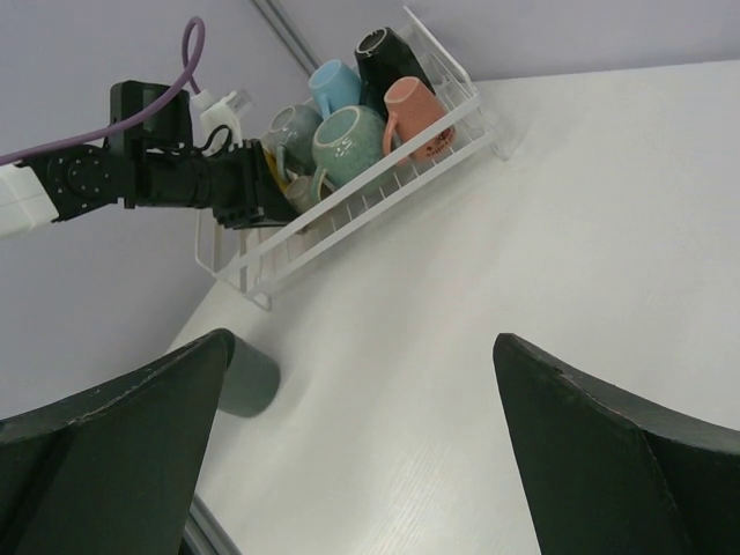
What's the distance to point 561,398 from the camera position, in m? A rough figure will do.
0.10 m
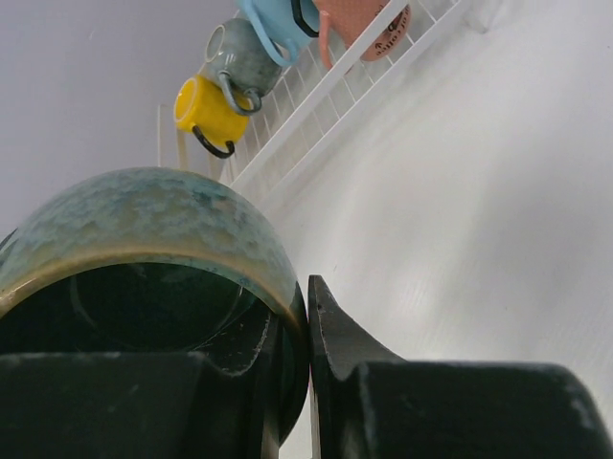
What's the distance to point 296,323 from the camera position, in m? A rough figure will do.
0.11 m
